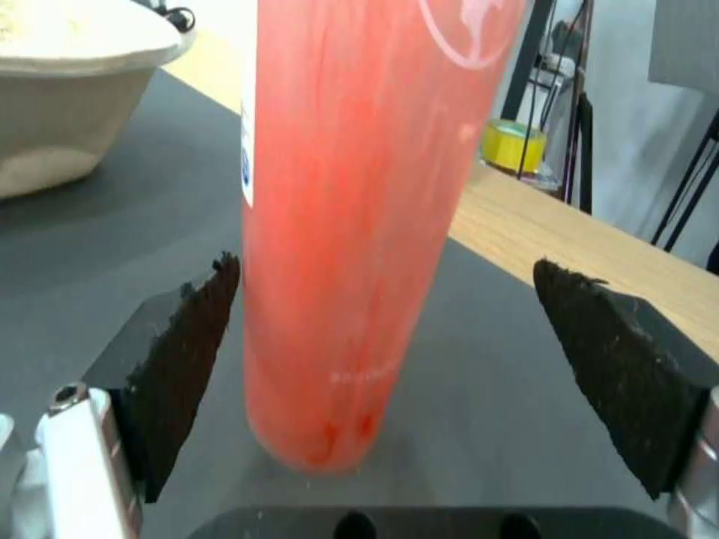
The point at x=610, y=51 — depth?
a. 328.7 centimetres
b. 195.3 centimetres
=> b.
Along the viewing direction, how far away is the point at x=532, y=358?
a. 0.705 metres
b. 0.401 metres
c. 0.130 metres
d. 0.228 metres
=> d.
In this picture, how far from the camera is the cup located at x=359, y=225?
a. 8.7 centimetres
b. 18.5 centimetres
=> a.
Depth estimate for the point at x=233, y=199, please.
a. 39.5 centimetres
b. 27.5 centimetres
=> b.
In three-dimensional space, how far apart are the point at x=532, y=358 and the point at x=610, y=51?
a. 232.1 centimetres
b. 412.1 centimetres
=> a.
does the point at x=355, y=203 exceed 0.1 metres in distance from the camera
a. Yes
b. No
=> b.
